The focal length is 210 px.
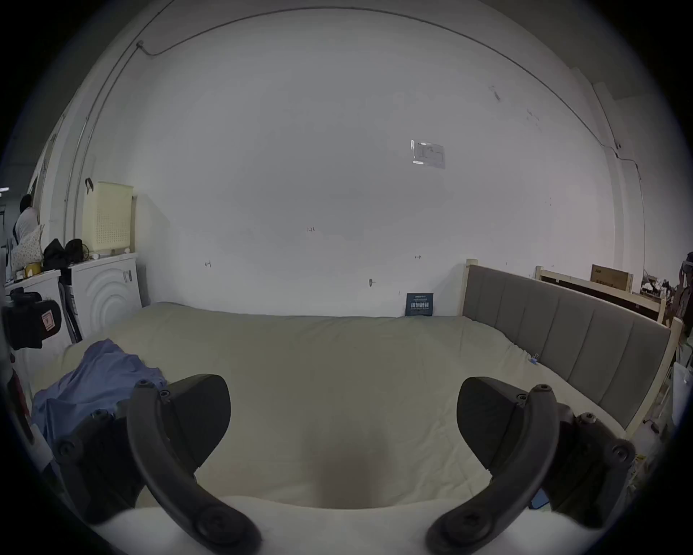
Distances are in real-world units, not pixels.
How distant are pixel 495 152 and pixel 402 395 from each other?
1.644 meters

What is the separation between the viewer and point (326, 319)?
104.6cm

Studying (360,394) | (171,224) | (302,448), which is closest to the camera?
(302,448)

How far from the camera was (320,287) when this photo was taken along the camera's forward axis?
1.129 metres

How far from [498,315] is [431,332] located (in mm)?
345

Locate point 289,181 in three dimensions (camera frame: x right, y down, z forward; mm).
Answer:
(-312, -526, 1013)

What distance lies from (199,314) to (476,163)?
1.955 m

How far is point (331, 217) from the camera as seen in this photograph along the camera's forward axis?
42.05 inches

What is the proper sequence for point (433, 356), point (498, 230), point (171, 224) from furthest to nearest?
point (498, 230) > point (171, 224) > point (433, 356)

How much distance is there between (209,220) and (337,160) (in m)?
0.821

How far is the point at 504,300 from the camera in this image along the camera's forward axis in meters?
0.763

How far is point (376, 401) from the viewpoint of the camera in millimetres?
470

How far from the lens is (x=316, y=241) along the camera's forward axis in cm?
108.5

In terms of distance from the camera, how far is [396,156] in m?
1.030

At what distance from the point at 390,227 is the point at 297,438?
104.0cm

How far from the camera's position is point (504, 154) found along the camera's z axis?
105.4 centimetres

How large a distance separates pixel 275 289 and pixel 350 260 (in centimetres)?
45.2

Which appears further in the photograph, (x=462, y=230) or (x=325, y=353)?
(x=462, y=230)

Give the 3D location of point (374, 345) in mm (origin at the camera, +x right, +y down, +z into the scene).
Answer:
(109, 268, 780)

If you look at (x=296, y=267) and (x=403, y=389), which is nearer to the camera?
(x=403, y=389)

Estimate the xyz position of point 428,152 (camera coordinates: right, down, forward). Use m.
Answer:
(0.501, -0.763, 1.034)

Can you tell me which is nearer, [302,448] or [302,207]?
[302,448]

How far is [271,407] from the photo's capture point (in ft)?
1.378
